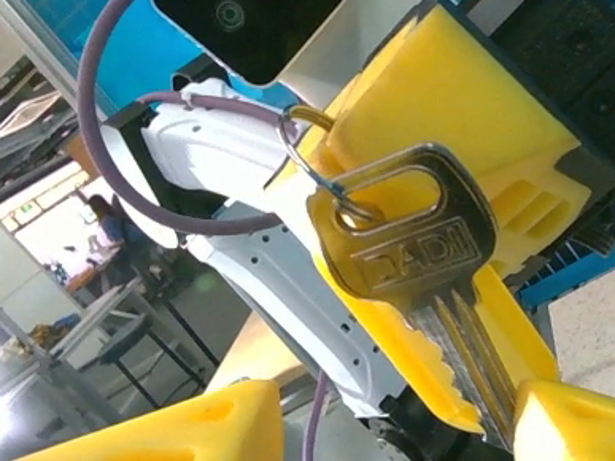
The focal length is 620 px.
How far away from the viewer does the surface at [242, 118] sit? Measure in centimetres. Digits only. 38.5
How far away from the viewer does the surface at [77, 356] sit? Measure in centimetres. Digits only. 374.9
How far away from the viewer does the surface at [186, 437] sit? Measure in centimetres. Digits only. 7.8
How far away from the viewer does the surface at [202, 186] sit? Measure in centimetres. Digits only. 42.0
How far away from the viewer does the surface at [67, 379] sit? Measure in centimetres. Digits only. 363.4
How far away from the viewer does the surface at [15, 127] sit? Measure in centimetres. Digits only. 493.6
